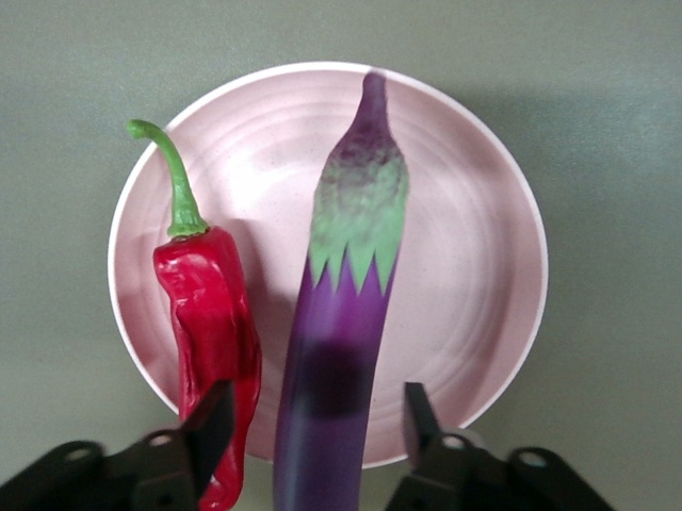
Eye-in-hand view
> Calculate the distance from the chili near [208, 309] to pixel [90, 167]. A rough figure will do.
About 10 centimetres.
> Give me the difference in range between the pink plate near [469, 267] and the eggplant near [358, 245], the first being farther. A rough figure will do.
5 centimetres behind.
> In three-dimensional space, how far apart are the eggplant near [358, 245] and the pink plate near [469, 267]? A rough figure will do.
My estimate is 8 centimetres.
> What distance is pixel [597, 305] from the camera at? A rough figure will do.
The camera is 22 centimetres from pixel [597, 305].
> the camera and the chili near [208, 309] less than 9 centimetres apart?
No.
